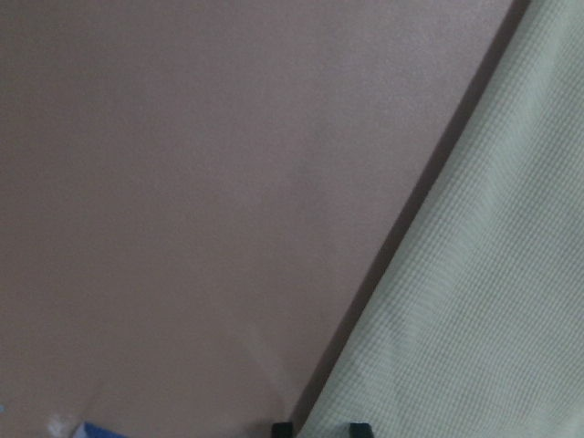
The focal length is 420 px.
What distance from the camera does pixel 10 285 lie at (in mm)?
116

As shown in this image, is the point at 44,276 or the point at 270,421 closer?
the point at 44,276

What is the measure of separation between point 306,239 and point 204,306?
39 mm

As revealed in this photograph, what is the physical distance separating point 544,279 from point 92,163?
167 millimetres

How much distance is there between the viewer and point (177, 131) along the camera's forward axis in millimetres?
123

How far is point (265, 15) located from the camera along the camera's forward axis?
12.5 cm

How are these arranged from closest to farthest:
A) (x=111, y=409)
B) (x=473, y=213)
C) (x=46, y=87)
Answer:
(x=46, y=87) → (x=111, y=409) → (x=473, y=213)

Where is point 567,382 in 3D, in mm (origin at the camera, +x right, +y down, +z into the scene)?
(115, 68, 177)

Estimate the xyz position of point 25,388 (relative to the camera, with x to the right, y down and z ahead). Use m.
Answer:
(-0.077, 0.048, 0.122)

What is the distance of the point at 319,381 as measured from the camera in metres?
0.155

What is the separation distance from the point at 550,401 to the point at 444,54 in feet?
0.486

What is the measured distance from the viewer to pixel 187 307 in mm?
133

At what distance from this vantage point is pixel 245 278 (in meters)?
0.138

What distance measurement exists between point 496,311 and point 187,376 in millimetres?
118

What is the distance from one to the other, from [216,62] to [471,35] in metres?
0.091

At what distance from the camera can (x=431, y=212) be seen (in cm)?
15.0

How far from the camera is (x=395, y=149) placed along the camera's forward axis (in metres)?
0.147

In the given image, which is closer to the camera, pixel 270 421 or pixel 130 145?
pixel 130 145

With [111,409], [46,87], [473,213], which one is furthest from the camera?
[473,213]

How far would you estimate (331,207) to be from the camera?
0.143 meters

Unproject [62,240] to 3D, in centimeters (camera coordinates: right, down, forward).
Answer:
(-6.4, 0.5, 11.8)

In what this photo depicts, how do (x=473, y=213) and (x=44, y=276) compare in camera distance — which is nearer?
(x=44, y=276)

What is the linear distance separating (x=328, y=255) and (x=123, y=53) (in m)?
0.087
